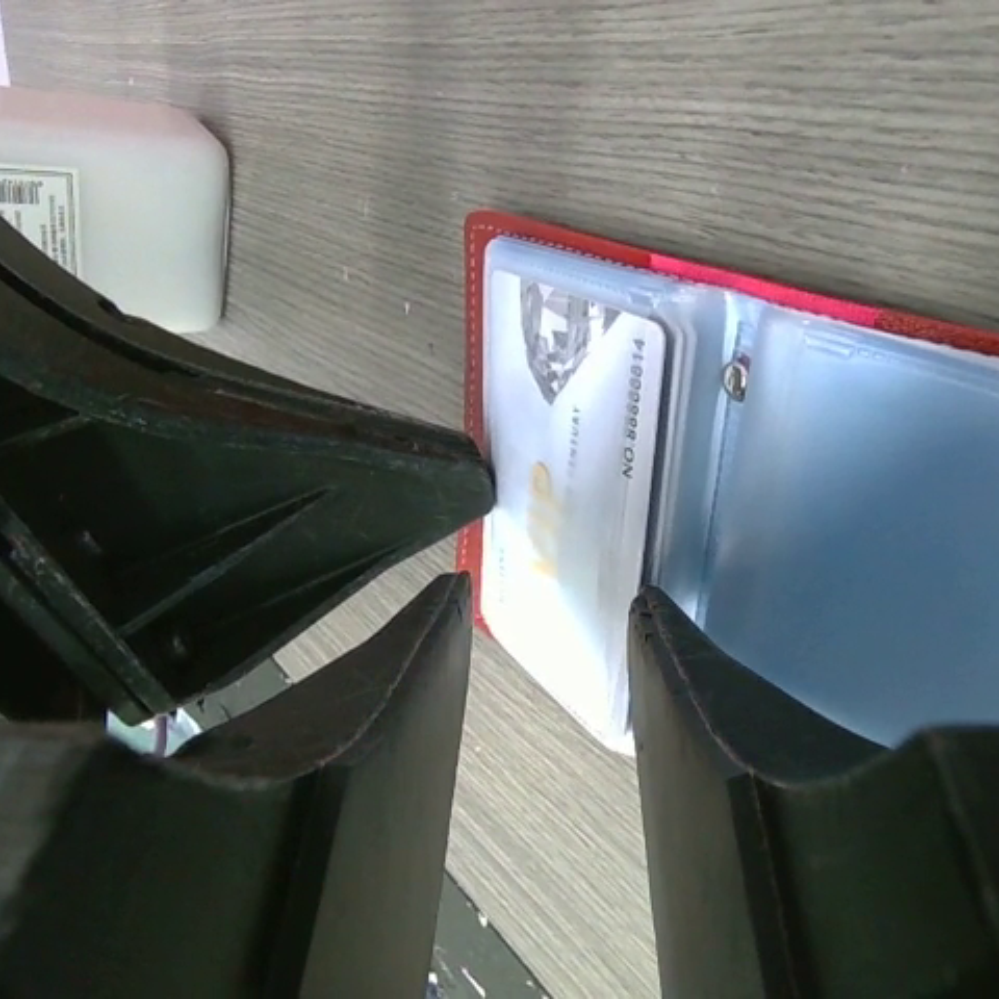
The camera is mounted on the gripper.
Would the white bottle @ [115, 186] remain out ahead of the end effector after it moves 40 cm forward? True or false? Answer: False
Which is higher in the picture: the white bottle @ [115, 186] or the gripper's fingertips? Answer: The white bottle @ [115, 186]
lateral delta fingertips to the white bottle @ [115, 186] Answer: Left 14.4 cm
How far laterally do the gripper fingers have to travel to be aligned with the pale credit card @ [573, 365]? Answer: Right 0.5 cm
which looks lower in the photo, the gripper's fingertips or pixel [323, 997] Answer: Pixel [323, 997]
